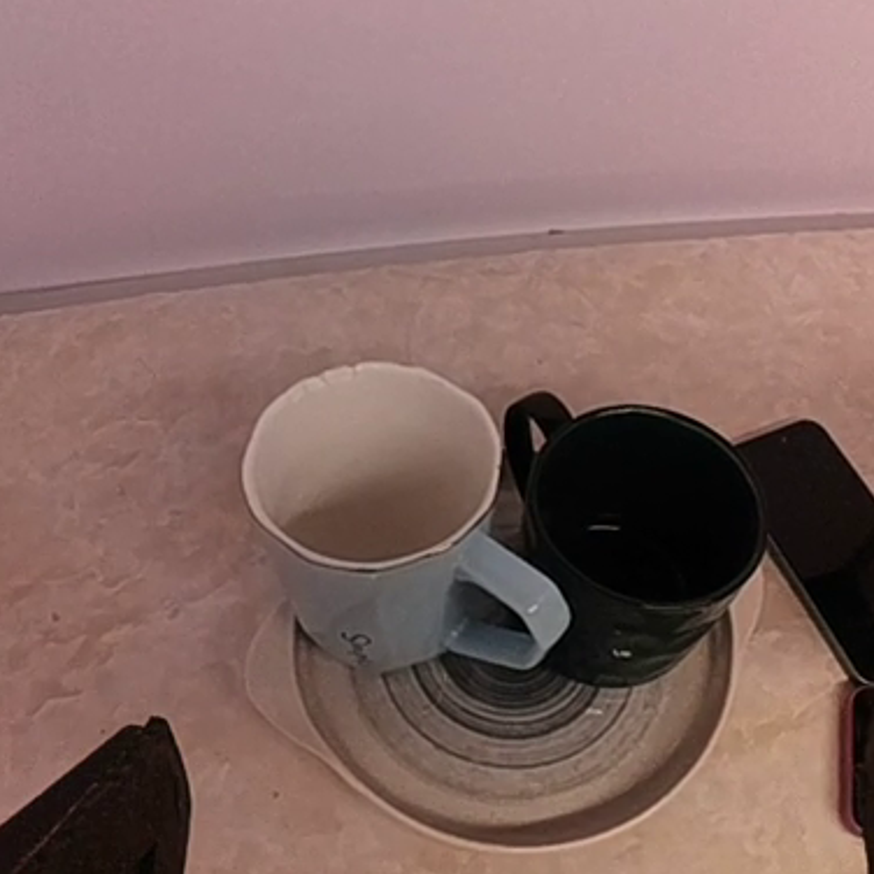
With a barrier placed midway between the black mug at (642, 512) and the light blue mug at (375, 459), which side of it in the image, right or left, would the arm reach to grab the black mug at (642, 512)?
right

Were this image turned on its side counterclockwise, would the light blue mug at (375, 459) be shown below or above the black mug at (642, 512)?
below

